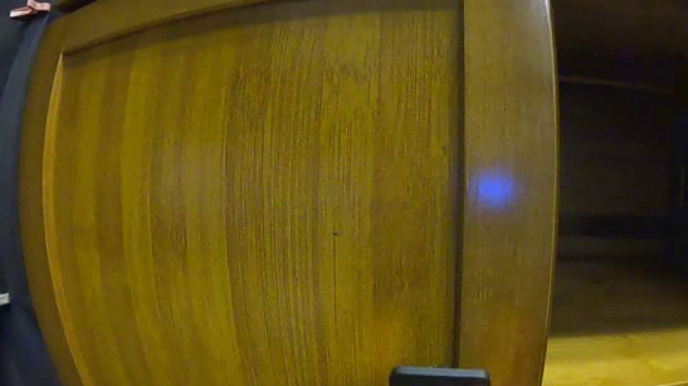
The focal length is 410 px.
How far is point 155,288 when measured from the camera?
167 millimetres

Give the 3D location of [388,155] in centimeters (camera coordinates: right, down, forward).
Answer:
(1.5, -1.5, 13.9)

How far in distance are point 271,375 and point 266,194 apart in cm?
8.7

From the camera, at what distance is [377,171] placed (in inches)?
5.51

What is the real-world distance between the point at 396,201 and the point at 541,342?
80 millimetres

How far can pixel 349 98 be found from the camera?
14.2 centimetres

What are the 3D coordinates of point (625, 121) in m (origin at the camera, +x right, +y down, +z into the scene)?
(0.355, -0.115, 0.419)

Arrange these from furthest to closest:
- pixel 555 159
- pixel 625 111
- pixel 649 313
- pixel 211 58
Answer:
1. pixel 625 111
2. pixel 649 313
3. pixel 211 58
4. pixel 555 159

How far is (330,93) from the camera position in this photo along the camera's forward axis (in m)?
0.14

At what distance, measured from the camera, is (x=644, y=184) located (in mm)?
416

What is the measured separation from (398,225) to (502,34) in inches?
3.42

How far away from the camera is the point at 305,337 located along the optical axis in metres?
0.15

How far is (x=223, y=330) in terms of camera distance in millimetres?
159

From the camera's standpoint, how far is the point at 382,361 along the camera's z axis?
0.14 m

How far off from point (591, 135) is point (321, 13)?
0.43 metres

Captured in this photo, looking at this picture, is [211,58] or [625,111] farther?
[625,111]

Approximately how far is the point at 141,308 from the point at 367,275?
115 mm

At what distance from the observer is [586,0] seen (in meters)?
0.16

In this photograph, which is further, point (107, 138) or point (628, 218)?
point (628, 218)

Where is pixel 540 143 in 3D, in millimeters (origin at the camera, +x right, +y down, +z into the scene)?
(66, -20, 124)

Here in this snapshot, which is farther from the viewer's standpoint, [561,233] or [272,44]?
[561,233]

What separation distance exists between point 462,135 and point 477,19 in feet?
0.16

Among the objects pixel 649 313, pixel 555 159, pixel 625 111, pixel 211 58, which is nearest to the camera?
pixel 555 159
